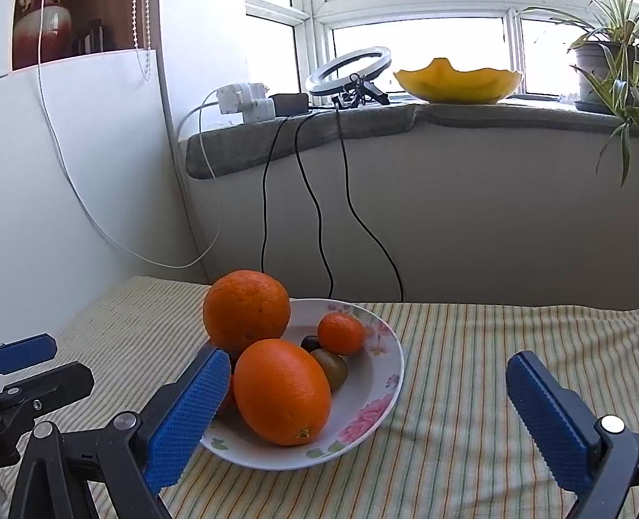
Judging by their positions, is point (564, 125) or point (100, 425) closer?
point (100, 425)

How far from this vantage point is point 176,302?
0.422 meters

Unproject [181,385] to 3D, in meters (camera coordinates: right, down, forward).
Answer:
(-0.041, 0.036, 0.086)

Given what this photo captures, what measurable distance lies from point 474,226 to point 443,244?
0.175ft

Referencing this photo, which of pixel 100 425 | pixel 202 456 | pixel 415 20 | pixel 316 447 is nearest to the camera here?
pixel 316 447

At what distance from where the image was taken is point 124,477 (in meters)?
0.050

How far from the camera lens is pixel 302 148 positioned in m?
0.466

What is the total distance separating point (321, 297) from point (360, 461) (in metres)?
0.384

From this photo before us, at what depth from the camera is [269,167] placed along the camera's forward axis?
19.77 inches

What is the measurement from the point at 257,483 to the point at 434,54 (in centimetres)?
123.9

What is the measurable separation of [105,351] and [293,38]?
3.754ft

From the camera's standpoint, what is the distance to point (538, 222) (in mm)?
384

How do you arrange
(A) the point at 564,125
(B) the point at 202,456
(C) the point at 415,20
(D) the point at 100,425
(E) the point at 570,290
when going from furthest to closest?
(C) the point at 415,20 > (E) the point at 570,290 > (A) the point at 564,125 > (D) the point at 100,425 > (B) the point at 202,456

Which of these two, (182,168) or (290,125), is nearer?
(290,125)

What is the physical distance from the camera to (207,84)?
630 mm

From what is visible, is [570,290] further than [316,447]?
Yes

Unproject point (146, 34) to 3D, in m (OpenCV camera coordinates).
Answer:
(-0.345, -0.415, 0.464)

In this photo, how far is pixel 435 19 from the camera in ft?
2.924

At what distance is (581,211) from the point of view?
35.0 centimetres

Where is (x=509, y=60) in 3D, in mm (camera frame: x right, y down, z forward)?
(615, -681, 851)

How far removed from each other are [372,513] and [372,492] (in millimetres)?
15

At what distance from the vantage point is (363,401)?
8.62 inches

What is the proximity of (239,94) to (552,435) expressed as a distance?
56.0cm
